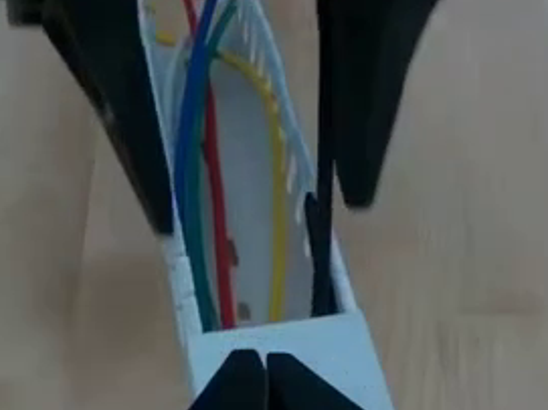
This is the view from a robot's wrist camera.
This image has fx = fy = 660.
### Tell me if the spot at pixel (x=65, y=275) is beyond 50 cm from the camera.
No

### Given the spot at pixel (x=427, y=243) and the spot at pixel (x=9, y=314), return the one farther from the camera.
The spot at pixel (x=427, y=243)

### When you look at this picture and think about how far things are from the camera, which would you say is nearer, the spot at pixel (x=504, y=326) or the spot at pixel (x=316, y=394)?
The spot at pixel (x=316, y=394)

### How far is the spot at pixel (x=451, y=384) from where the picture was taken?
23.4 cm

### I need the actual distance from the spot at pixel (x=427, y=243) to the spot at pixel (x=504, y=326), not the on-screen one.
4.2 cm

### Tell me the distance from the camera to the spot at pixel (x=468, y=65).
33.0 cm

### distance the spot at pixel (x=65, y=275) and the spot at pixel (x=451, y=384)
14.5 cm

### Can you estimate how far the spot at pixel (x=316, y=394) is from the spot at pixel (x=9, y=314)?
17.8 cm

